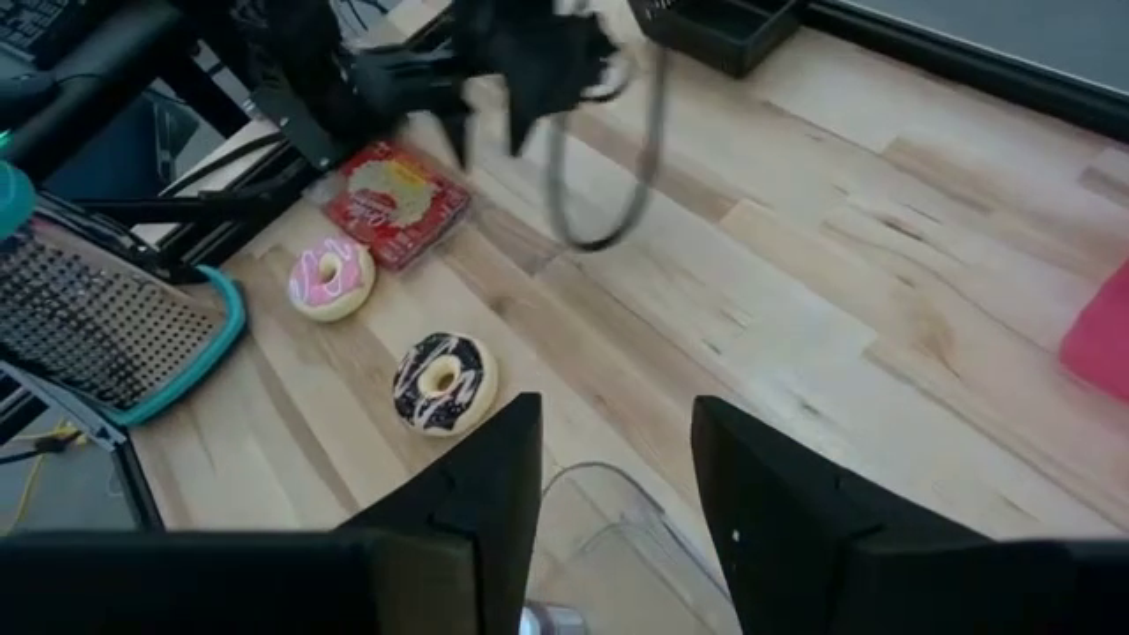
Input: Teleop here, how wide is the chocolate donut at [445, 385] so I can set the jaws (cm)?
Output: The chocolate donut at [445, 385]: about 8.1 centimetres.
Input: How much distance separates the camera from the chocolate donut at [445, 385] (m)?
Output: Looks like 0.435 metres.
